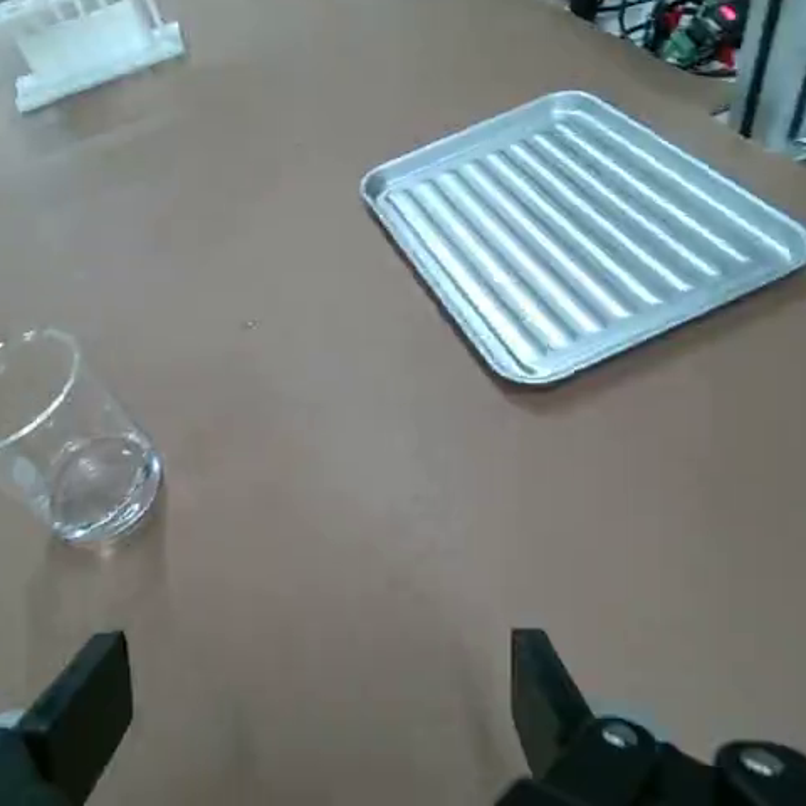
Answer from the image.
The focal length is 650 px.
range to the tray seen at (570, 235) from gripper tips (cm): 34.2
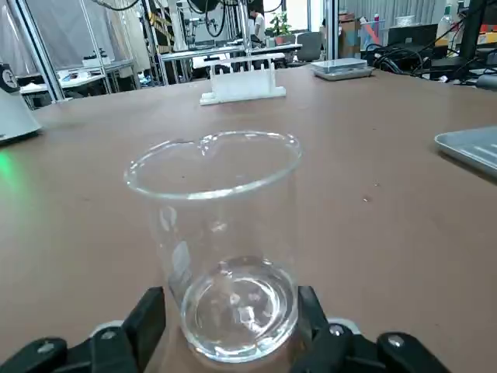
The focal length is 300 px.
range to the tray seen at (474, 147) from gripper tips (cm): 33.4
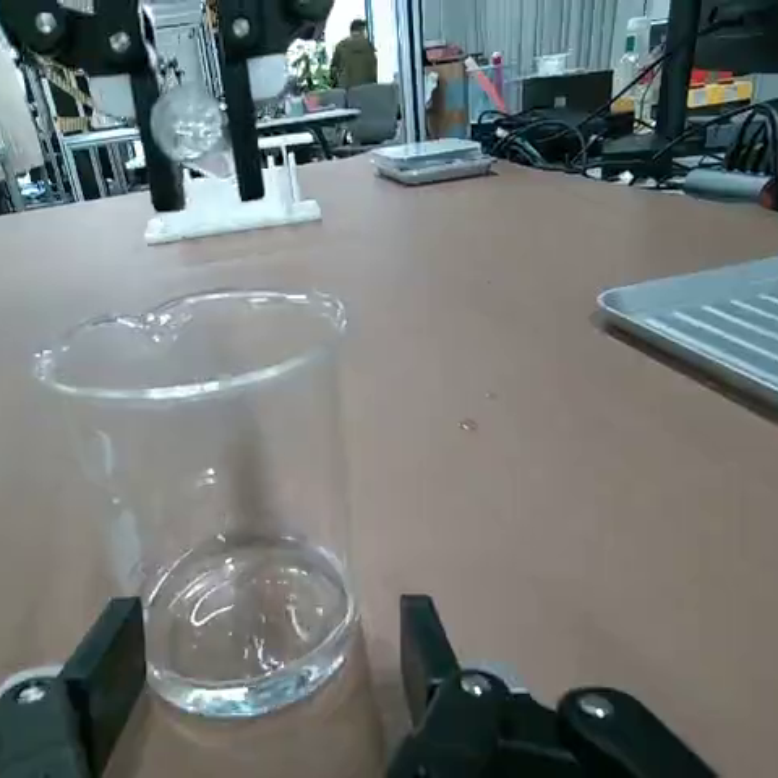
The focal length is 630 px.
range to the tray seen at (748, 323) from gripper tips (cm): 32.4
